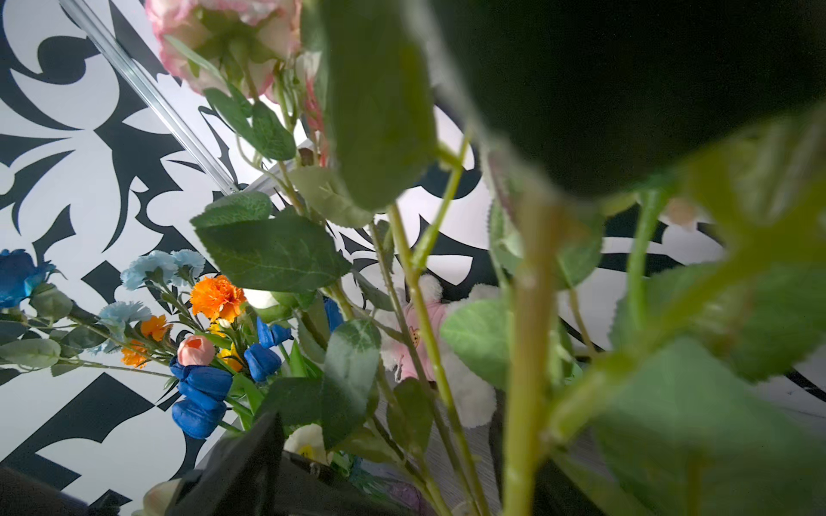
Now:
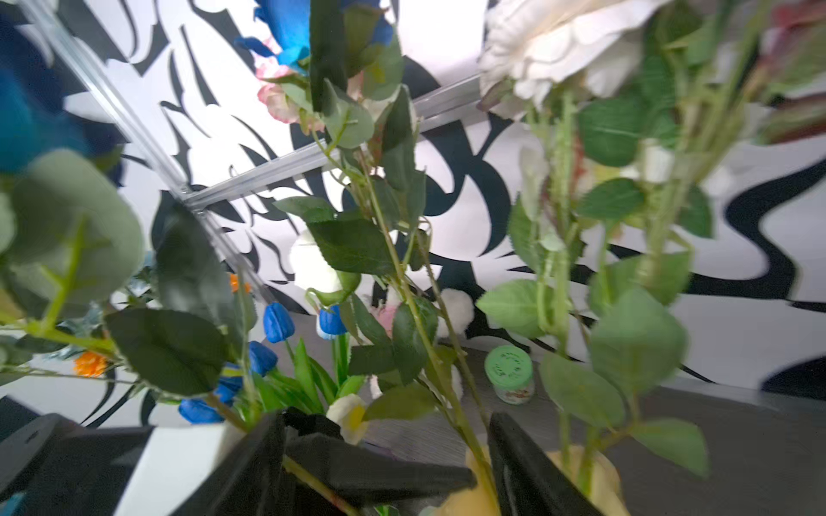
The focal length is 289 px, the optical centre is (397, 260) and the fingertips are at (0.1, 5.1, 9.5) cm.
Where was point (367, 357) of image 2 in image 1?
[288, 396]
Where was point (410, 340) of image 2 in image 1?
[346, 380]
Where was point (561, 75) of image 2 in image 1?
out of view
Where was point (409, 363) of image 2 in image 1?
[340, 412]
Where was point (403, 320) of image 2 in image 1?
[337, 351]
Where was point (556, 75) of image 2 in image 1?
out of view
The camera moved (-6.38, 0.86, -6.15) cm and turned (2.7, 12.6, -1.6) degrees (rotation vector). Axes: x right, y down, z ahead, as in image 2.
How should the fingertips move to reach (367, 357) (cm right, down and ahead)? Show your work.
In image 1: (288, 396)
Lens distortion: small
Without the rotation = (288, 396) rotated by (-2.7, -12.6, 1.6) degrees = (198, 427)
Disparity in x = 198 − 367 = -169 px
Pixels from centre = 198 − 397 = -199 px
Depth = (focal length × move right − pixels from centre × move ahead) / disparity = (289 × (-6.38) − (-199) × (-6.15)) / (-169) = (-1843.82 − 1223.85) / (-169) = -3067.67 / (-169) = 18.2 cm
Right of the camera ≈ -1.9 cm
Down from the camera ≈ 5.7 cm
Offset = (right, down, depth) − fingertips = (-1.9, 5.7, 18.2) − (0.1, 5.1, 9.5) = (-2.0, 0.6, 8.7) cm
Between the fingers? no
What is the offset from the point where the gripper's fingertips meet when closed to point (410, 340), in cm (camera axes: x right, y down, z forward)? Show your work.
In image 1: (346, 380)
Lens distortion: small
Without the rotation = (346, 380) rotated by (-2.7, -12.6, 1.6) degrees = (271, 403)
Disparity in x = 271 − 410 = -139 px
Pixels from centre = 271 − 397 = -126 px
Depth = (focal length × move right − pixels from centre × move ahead) / disparity = (289 × (-6.38) − (-126) × (-6.15)) / (-139) = (-1843.82 − 774.9) / (-139) = -2618.72 / (-139) = 18.8 cm
Right of the camera ≈ 0.8 cm
Down from the camera ≈ 4.9 cm
Offset = (right, down, depth) − fingertips = (0.8, 4.9, 18.8) − (0.1, 5.1, 9.5) = (0.7, -0.2, 9.3) cm
Between the fingers? no
